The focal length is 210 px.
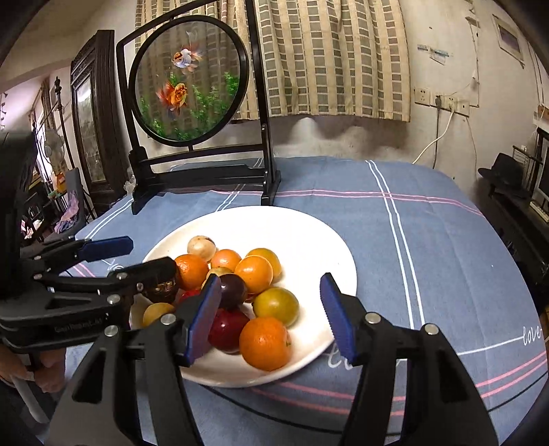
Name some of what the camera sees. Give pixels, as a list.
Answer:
- black hat (508, 172)

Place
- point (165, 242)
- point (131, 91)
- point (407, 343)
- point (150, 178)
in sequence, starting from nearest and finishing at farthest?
point (407, 343) → point (165, 242) → point (131, 91) → point (150, 178)

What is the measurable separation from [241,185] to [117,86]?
1.477 m

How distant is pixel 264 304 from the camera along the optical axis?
6.70 inches

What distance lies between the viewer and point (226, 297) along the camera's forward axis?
151mm

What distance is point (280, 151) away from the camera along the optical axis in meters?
1.032

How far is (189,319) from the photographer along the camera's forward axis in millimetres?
75

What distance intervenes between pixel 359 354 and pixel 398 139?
3.422ft

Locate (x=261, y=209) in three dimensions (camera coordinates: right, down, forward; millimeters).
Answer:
(-16, -22, 316)

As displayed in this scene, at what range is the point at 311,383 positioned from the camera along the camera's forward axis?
0.134 meters

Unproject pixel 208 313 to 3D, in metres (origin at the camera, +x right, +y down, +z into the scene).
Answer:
(-0.030, 0.042, 0.089)

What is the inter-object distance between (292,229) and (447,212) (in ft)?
0.921

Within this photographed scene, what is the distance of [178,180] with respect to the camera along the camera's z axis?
46.0 cm

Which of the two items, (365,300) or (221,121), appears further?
(221,121)

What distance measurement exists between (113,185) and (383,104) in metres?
1.712

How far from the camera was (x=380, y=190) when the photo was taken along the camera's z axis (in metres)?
0.354

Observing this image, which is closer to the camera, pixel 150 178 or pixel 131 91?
pixel 131 91

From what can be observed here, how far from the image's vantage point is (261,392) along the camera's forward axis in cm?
13.2
